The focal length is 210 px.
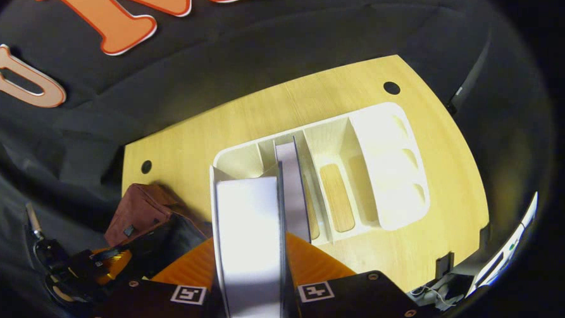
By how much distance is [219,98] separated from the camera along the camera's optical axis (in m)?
0.535

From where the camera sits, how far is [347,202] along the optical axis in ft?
1.445

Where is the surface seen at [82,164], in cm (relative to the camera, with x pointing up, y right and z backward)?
(-3.8, -74.5, -48.6)

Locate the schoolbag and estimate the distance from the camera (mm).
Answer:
(143,209), 424 mm

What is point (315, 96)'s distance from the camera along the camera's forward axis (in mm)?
547

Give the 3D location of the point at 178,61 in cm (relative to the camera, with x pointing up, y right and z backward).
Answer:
(22.0, -19.9, -32.0)

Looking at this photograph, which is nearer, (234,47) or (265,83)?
(234,47)

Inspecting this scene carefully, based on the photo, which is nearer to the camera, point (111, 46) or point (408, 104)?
point (111, 46)

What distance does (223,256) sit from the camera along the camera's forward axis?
97 millimetres

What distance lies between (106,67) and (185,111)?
0.998ft

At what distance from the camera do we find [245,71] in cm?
43.8

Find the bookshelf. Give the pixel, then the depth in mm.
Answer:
(390, 168), 315 mm

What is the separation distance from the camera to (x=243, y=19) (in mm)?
266

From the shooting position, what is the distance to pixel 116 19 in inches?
6.02

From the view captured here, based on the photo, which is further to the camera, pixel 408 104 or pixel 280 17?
pixel 408 104

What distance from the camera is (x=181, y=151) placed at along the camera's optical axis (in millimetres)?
571

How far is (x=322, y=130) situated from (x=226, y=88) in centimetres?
30.2

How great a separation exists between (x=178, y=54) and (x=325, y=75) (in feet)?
1.395

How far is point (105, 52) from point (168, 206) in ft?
1.379
